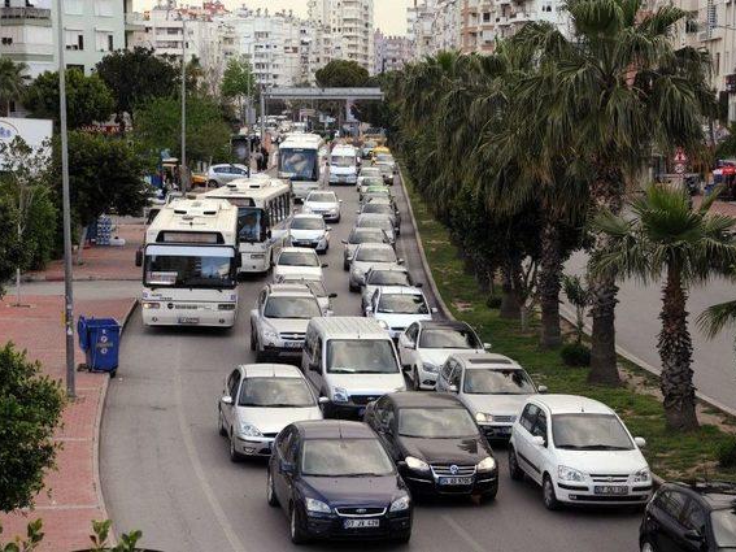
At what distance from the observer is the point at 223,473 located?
23.3 meters

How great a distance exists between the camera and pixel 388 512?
18.2 m

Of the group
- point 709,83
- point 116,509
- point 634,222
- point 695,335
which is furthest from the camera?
point 695,335

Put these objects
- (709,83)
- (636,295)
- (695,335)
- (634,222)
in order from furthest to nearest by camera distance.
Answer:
(636,295), (695,335), (709,83), (634,222)

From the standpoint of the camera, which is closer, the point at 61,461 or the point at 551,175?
the point at 61,461

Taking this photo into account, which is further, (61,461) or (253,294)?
(253,294)

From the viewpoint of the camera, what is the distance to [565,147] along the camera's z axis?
94.8 ft

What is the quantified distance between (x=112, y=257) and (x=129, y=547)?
4543cm

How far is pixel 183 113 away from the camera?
65004 millimetres

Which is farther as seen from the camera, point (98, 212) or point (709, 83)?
point (98, 212)

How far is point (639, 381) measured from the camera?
31388 millimetres

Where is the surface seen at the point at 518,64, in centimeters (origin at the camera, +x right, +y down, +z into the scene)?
(404, -568, 3872)

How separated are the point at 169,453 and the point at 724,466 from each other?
9.27 metres

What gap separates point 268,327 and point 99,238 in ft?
87.3

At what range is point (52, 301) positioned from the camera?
1665 inches

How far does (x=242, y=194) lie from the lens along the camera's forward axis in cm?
4894

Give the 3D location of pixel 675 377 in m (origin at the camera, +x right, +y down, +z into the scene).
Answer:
(5.34, 1.76, 25.06)

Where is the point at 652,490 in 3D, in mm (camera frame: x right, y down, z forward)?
(4192, 3158, 21279)

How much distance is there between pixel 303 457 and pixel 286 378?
541 centimetres

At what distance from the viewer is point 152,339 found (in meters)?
36.7

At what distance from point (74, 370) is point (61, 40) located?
660 cm

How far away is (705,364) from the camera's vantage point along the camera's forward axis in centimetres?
3400

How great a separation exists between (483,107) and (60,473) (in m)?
20.8
